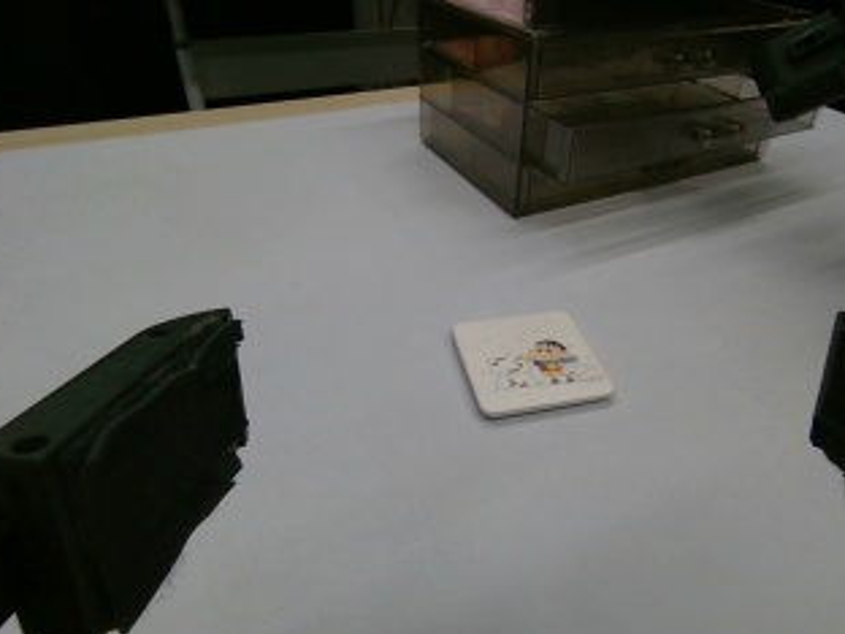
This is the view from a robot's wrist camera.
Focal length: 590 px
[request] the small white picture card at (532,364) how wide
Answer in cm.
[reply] 5.6 centimetres
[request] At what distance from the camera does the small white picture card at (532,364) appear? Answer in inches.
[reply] It's 9.9 inches away.
